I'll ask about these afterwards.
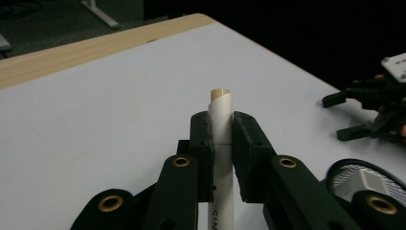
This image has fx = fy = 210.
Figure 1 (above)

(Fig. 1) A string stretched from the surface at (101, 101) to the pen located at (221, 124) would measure 24.8 cm.
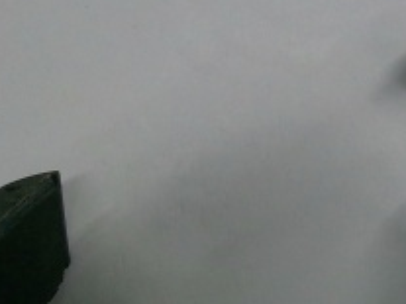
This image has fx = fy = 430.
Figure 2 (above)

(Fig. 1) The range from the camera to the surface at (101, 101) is 29.2 cm.
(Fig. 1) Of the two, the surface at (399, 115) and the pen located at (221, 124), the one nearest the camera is the pen located at (221, 124).
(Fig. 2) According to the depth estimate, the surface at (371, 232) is 10.2 cm from the camera.
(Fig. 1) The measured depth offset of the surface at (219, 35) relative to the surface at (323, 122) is 14.2 cm.
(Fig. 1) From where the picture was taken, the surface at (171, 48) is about 42.3 cm away.
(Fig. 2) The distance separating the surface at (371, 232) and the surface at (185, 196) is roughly 4.7 cm.
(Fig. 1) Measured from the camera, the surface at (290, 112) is 36.8 cm away.
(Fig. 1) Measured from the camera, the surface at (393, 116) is 30.7 cm away.
